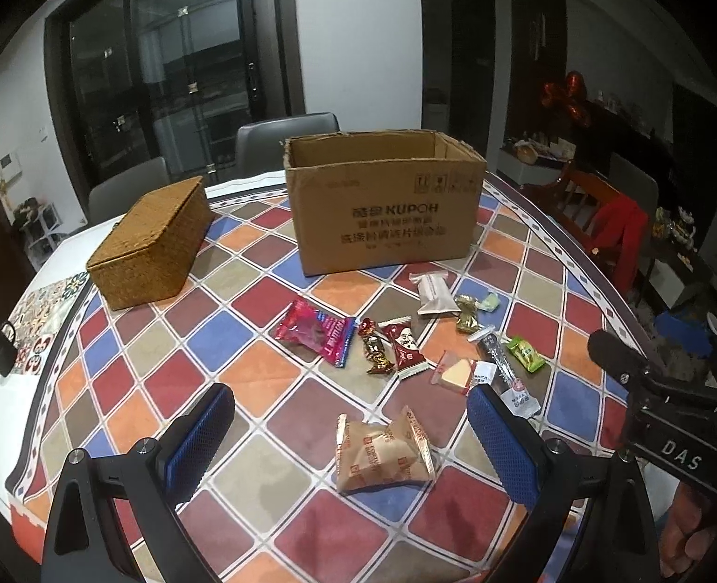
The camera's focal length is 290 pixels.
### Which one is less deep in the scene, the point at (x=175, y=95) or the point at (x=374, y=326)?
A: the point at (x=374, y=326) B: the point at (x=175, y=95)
A

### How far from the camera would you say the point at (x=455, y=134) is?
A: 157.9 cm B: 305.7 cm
B

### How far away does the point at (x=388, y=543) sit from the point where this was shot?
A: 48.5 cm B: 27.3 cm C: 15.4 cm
C

